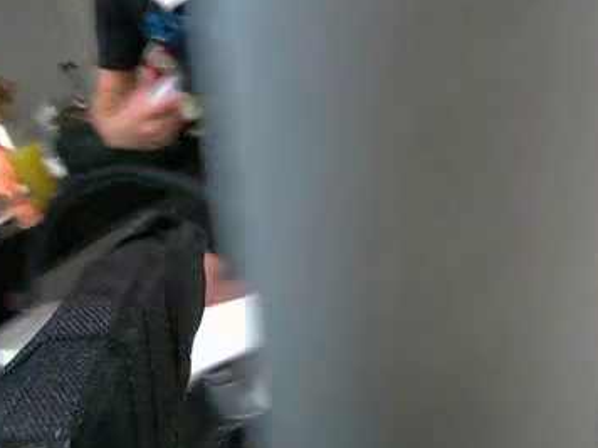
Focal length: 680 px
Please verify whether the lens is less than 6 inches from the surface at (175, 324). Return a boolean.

True

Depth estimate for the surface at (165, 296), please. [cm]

8.6 centimetres.

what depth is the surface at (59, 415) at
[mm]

65 millimetres.

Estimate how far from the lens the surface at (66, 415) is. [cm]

6.5 centimetres.

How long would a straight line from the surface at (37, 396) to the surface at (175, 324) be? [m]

0.026 metres.

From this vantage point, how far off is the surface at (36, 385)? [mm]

69 millimetres.

